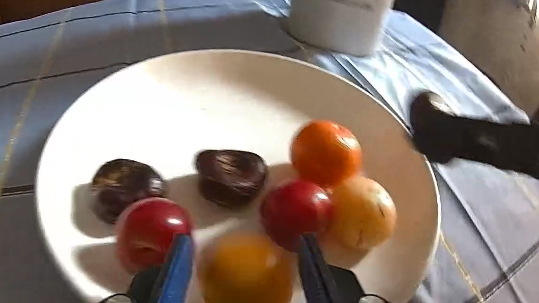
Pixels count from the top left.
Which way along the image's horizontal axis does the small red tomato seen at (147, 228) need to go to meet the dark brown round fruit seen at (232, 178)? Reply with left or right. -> Right.
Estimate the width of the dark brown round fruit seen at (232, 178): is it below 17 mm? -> No.
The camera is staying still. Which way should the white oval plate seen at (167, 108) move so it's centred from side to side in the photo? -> Right.
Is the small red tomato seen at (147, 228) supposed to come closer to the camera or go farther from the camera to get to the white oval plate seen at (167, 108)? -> Farther.
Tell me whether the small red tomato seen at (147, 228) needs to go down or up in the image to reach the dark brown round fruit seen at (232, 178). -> Up.
